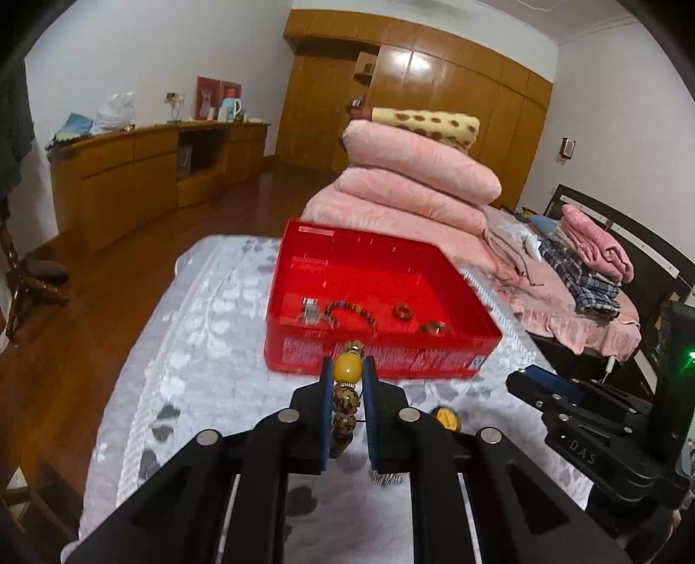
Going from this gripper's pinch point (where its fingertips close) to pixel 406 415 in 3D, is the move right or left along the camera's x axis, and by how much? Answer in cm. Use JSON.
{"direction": "right", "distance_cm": 1.8}

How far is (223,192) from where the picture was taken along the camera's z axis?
1.985m

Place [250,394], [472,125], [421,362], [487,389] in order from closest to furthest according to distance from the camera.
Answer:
[250,394], [421,362], [487,389], [472,125]

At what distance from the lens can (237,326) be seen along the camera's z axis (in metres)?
0.274

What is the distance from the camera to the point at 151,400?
0.172 meters

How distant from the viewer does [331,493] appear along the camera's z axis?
0.157m

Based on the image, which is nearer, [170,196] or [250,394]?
[250,394]

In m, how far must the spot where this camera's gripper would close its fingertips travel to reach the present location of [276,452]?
0.076

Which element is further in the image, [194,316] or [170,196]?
[170,196]

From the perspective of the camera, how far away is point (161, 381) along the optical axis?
0.191 m

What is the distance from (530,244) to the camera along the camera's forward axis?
1011mm

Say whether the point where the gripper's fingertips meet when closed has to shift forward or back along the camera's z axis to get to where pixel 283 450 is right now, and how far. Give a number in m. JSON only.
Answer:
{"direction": "back", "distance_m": 0.071}

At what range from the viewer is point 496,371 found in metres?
0.304

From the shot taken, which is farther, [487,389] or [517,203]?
[517,203]

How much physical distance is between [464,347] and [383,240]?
0.753ft

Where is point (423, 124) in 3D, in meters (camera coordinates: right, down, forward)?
(0.291, -0.658, 0.846)

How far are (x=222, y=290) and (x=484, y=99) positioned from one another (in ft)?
11.858

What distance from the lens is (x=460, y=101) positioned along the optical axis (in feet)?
7.841

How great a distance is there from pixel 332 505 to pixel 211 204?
6.811 feet

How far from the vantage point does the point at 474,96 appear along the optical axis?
2.299m

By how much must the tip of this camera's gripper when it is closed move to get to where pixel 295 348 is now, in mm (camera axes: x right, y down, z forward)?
(-44, 10, 90)

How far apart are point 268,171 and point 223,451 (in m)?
3.429

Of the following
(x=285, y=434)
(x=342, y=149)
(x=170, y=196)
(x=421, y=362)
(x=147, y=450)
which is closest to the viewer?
(x=285, y=434)

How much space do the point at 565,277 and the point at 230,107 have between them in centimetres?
257.6

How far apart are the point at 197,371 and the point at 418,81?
3.532 m

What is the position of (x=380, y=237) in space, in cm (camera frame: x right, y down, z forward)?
(5.2, -9.2, 41.5)

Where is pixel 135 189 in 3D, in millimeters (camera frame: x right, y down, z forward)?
(-1202, -599, 1063)
